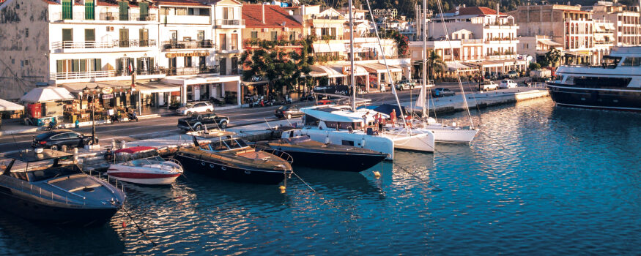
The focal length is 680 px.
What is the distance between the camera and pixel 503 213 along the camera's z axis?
33.3 metres

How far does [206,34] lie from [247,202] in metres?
36.6

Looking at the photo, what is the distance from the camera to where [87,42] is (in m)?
57.8

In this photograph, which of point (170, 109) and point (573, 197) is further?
point (170, 109)

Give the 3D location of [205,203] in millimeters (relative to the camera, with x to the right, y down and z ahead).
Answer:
(-5978, 3941, 35250)

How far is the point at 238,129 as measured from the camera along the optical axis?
2067 inches

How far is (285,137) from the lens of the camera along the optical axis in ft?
155

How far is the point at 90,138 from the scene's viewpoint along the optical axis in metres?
44.1

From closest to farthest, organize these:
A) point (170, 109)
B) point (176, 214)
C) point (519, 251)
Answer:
1. point (519, 251)
2. point (176, 214)
3. point (170, 109)

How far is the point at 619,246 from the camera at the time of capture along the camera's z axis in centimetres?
2861

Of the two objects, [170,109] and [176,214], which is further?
[170,109]

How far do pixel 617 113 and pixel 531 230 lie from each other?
160 feet

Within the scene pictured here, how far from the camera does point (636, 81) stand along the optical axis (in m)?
72.4

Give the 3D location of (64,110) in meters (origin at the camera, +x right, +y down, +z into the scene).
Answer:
(-20.85, -1.46, 55.16)

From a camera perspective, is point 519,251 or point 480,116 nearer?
point 519,251

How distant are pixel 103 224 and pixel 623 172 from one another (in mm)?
31526

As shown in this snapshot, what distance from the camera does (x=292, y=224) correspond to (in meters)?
31.9

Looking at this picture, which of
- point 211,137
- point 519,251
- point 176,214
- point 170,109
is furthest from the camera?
point 170,109

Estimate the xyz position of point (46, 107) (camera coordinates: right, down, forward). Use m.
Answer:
(-21.25, -1.62, 52.59)

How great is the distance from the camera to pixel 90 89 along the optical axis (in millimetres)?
55250

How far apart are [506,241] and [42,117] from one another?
37.4 metres

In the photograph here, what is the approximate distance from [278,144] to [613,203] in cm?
2003

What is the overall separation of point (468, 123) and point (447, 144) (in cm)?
1101
